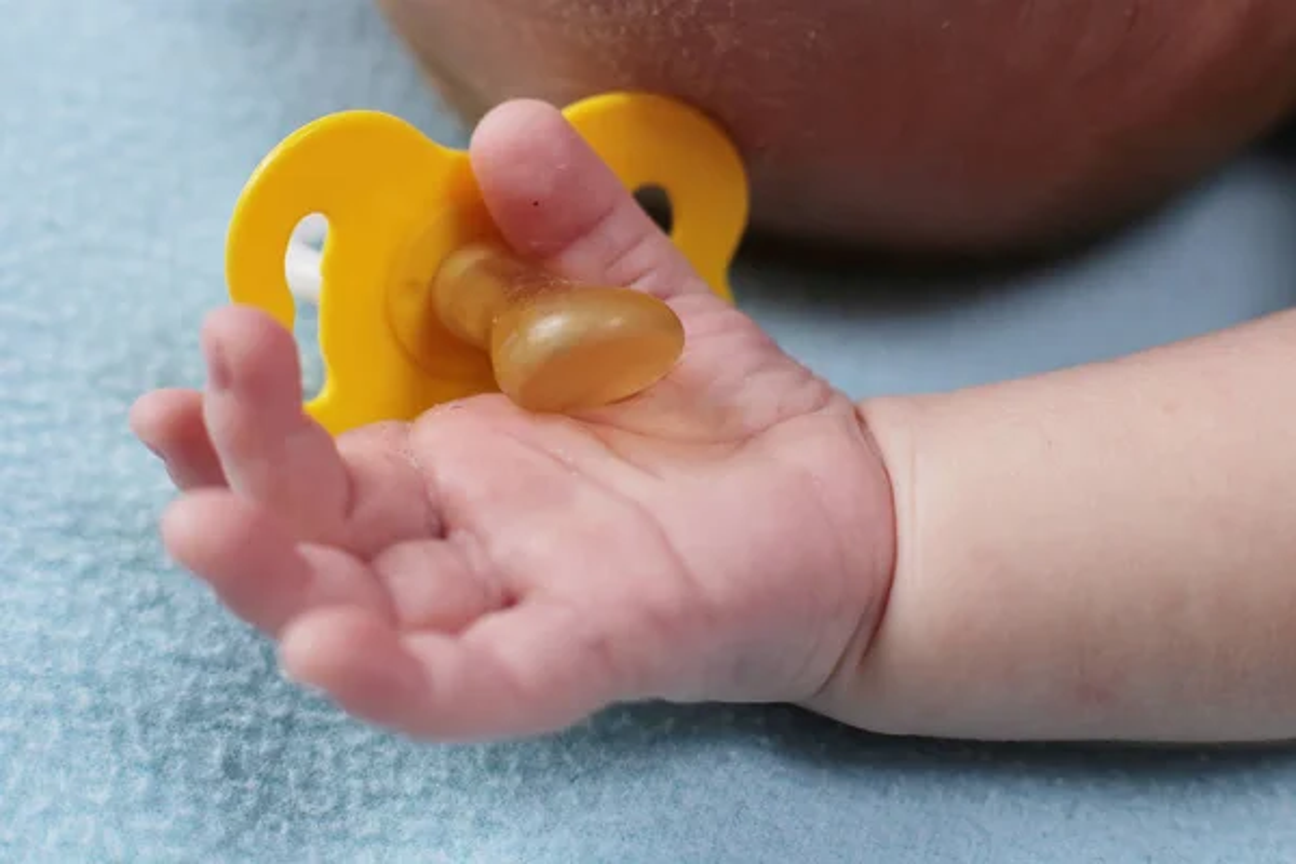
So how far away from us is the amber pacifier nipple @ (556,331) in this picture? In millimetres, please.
Estimated at 158 mm.
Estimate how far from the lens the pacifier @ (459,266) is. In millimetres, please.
Approximately 172 mm.
